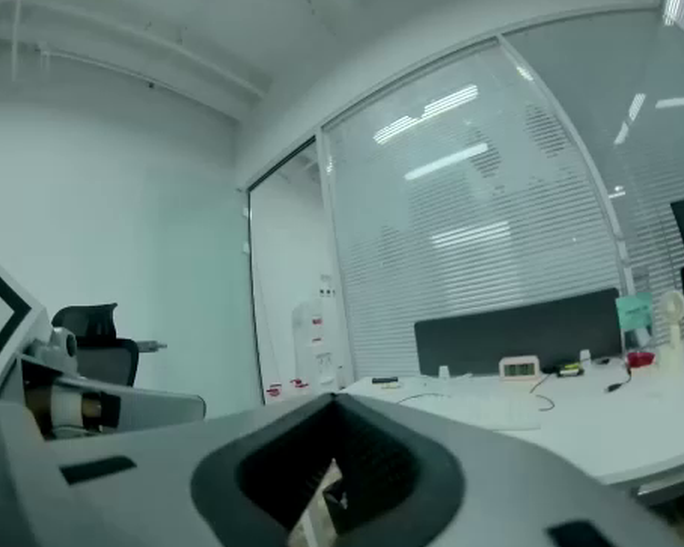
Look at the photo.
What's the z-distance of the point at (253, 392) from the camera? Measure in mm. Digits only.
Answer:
1552
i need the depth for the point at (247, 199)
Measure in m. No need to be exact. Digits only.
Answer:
1.98
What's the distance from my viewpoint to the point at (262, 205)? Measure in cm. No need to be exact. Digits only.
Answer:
245
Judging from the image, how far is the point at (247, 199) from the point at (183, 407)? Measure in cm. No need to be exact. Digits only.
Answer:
217
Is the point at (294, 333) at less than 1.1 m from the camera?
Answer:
No
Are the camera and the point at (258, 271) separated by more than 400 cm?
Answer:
No
